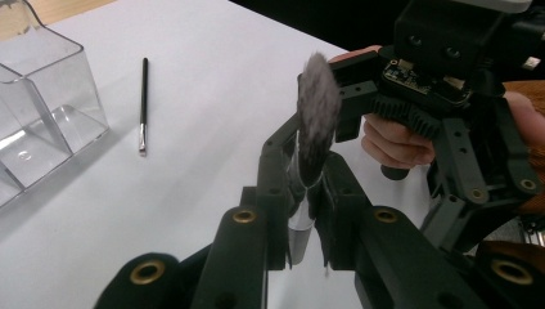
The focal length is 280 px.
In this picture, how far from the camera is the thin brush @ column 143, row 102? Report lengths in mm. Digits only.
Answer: 291
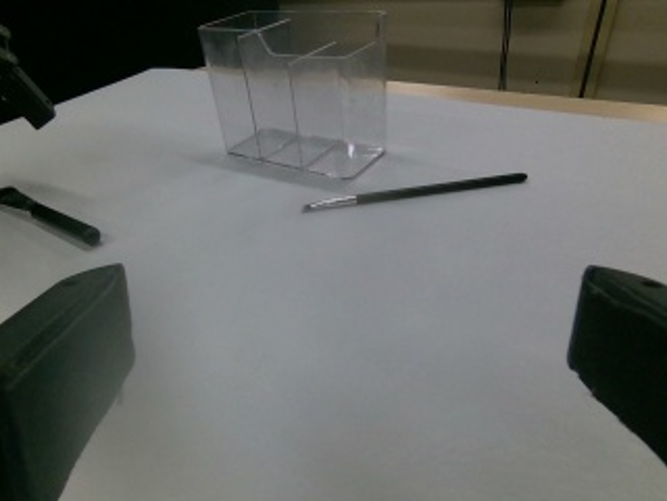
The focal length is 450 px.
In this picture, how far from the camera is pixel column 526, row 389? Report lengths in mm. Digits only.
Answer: 179
